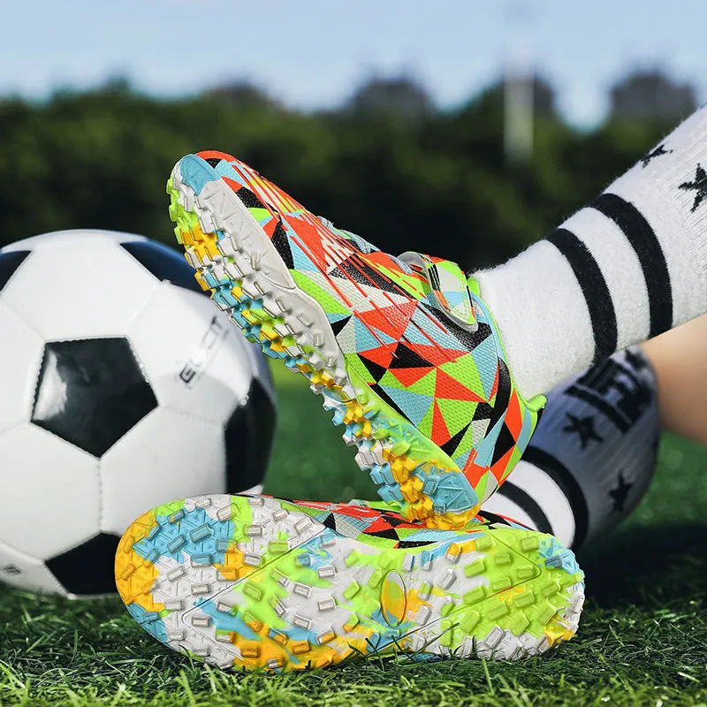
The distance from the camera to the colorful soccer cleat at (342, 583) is 28.7 inches.
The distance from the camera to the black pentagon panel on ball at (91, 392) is 34.2 inches.
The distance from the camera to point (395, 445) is 29.7 inches.
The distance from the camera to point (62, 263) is 35.5 inches.
